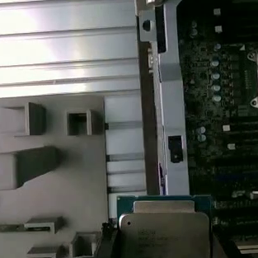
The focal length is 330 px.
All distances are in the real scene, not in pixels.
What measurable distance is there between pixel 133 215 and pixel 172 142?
0.10 m

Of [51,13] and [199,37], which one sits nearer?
[199,37]

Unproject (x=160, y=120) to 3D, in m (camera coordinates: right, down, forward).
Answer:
(0.025, -0.007, 0.253)

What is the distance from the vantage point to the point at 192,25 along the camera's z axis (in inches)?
15.03

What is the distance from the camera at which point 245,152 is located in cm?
38.1

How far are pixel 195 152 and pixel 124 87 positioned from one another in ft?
0.39

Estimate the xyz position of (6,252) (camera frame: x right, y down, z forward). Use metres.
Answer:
(-0.151, 0.153, 0.411)

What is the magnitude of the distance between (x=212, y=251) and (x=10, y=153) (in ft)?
0.61

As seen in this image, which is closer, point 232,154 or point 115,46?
point 232,154

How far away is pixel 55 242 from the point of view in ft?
1.33

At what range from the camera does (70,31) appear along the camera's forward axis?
1.352 feet

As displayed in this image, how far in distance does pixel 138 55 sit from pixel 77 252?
241 mm

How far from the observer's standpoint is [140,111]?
0.41 meters

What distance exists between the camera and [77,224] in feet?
1.33

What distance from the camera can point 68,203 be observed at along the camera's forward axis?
0.41m

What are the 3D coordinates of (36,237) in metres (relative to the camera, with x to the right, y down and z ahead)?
(-0.113, 0.134, 0.407)

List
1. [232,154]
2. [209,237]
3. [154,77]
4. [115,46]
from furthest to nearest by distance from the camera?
[115,46] > [232,154] > [154,77] > [209,237]

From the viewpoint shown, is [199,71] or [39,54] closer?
[199,71]

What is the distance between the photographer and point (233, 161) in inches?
15.04

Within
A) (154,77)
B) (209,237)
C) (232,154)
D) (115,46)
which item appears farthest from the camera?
(115,46)

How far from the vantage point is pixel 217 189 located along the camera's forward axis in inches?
15.10

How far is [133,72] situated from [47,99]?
11.1cm

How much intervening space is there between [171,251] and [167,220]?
1.4cm
